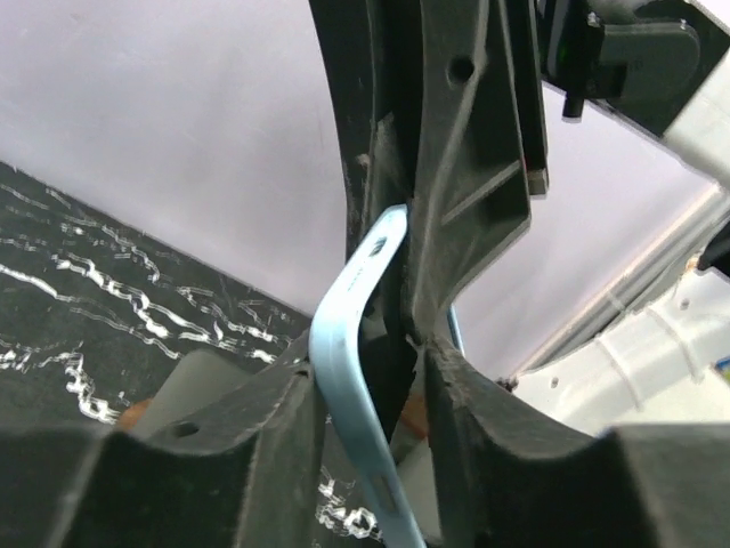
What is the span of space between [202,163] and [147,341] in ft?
0.70

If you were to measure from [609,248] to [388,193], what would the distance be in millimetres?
649

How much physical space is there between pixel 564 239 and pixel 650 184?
0.444 feet

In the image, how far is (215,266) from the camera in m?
0.58

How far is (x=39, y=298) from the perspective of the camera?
0.39 m

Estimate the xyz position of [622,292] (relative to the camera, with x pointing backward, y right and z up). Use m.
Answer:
(-0.715, 0.383, -0.028)

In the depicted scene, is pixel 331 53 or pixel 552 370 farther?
pixel 552 370

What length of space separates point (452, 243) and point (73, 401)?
309 millimetres

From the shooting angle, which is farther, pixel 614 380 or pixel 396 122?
pixel 614 380

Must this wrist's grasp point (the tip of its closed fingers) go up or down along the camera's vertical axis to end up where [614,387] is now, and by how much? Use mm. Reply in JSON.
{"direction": "down", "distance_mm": 73}

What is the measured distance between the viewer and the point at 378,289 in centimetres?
13.6

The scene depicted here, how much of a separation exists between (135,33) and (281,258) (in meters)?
0.28

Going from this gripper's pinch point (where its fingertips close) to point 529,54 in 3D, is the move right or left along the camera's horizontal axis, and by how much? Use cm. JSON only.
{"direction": "right", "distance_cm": 5.5}

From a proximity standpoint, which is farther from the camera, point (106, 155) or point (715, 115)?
point (106, 155)

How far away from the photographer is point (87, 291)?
0.43m

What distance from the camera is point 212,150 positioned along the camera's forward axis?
1.768ft

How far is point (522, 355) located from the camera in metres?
0.77

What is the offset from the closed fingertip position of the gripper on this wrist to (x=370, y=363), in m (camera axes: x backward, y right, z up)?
(0.012, -0.002, -0.006)

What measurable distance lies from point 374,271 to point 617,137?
60.8 cm

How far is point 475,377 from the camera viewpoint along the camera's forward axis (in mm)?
101

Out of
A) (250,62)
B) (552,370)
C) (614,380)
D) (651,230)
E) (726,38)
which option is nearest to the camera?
(726,38)

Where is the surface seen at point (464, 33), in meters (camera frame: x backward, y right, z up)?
(-0.145, 0.030, 0.071)

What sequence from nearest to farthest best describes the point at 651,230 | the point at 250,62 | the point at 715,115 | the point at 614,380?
1. the point at 715,115
2. the point at 614,380
3. the point at 250,62
4. the point at 651,230

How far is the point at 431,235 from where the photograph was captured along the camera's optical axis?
0.14 m

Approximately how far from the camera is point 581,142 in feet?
2.00

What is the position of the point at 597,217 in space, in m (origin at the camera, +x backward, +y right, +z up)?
(-0.670, 0.322, 0.078)

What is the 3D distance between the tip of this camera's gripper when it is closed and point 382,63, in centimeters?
8.6
